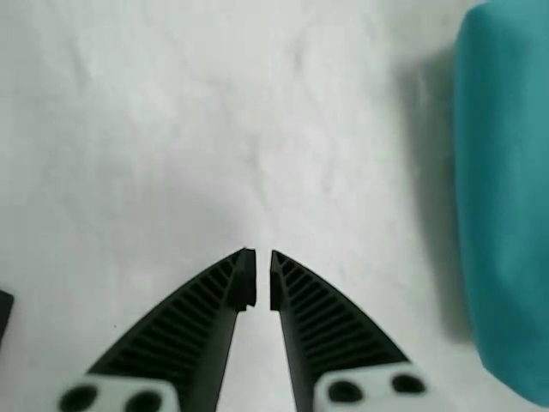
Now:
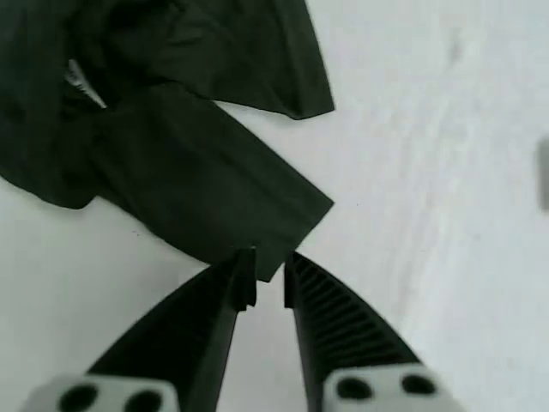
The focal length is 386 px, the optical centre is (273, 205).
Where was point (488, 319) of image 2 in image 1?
[245, 380]
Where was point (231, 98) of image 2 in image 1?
out of view
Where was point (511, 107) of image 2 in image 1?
[175, 121]
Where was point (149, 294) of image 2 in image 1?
out of view
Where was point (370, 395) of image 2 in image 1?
on the gripper
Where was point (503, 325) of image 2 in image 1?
[264, 382]
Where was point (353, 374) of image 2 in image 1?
on the gripper
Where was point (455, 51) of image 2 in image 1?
[86, 70]
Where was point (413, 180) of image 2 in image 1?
[102, 241]
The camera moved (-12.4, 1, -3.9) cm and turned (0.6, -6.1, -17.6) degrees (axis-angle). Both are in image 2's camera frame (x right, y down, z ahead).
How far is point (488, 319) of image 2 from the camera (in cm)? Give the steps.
Match in image 1: (245, 380)
Lens distortion: small
With the camera's turn undone = (245, 380) rotated by (-0.6, 6.1, 17.6) degrees = (234, 373)
Shift in x = 234 - 488 = -254 px
Pixels from centre = 234 - 273 = -39 px
Depth = (focal length * move right - pixels from centre * move ahead) / shift = (386 * (-12.4) - (-39) * (-3.9)) / (-254) = (-4786.4 - 152.1) / (-254) = -4938.5 / (-254) = 19.4 cm
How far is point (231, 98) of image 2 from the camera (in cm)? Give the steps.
Match in image 1: out of view, so can't triangulate
Depth by eye ~ 21.5 cm
